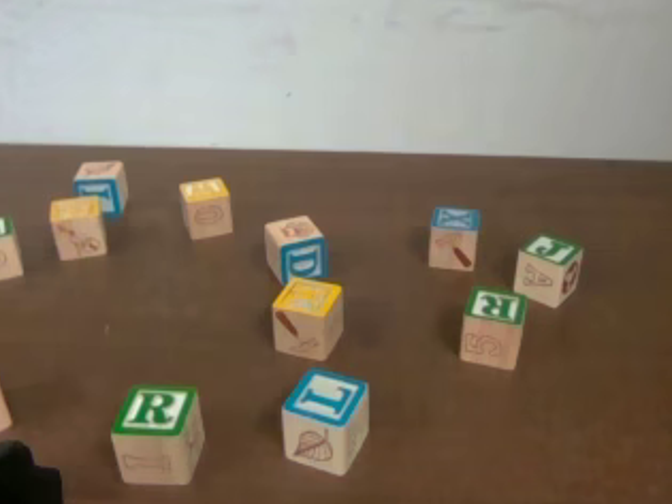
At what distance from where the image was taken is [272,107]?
0.628 m

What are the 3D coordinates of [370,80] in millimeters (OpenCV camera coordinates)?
(31, -152, 608)

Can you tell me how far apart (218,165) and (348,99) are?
130 millimetres

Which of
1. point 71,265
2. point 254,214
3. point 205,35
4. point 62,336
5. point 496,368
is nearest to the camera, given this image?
point 496,368

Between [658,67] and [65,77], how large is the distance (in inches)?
20.66

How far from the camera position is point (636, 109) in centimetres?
60.4

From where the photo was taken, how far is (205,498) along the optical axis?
1.027ft

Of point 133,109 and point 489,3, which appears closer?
point 489,3

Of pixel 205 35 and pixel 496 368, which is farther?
pixel 205 35

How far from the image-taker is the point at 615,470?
32.0 cm

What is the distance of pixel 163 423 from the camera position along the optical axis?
30.4 cm

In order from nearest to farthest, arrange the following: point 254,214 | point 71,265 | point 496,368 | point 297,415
point 297,415 → point 496,368 → point 71,265 → point 254,214

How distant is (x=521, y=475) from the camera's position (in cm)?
31.9

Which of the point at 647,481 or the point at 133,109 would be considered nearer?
the point at 647,481

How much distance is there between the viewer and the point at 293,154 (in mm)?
641

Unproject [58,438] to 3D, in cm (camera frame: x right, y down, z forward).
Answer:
(-13.3, 9.0, 34.4)

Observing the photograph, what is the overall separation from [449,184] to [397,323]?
0.202 meters

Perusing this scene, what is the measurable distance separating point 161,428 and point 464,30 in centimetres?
42.4

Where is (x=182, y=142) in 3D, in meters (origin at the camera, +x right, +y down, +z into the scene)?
(-0.142, -0.103, 0.652)

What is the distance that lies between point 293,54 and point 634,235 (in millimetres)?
321

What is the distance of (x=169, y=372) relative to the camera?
0.386 meters

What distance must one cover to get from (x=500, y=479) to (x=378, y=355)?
10.4 centimetres

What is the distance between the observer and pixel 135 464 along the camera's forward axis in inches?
12.25
